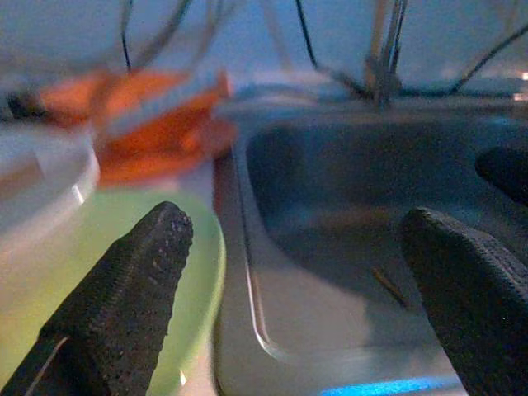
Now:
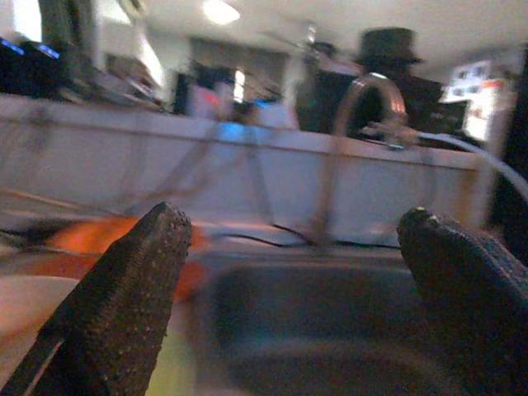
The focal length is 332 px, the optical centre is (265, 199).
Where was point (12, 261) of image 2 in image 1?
out of view
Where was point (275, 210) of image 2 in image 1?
[316, 52]
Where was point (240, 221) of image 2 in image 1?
[272, 70]
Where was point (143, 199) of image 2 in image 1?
[145, 48]
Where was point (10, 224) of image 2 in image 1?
out of view
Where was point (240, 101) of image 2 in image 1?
out of view
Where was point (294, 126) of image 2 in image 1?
out of view
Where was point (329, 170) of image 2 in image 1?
out of view
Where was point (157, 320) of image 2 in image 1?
on the gripper
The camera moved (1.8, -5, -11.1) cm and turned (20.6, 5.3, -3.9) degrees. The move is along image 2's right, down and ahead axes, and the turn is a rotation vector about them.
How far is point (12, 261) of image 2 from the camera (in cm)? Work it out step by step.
Same point in image 1: out of view, so can't triangulate
Depth ≈ 46.5 cm
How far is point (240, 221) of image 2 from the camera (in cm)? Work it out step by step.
Same point in image 1: (272, 70)
Lens distortion: small
Without the rotation = (272, 70) rotated by (-20.6, -5.3, 3.9) degrees = (246, 195)
Parallax in y = 195 − 221 = -26 px
Pixels from centre = 195 − 199 = -4 px
Depth = (focal length × move down − pixels from centre × move ahead) / parallax = (332 × (-5) − (-4) × (-11.1)) / (-26) = (-1660 − 44.4) / (-26) = -1704.4 / (-26) = 65.6 cm
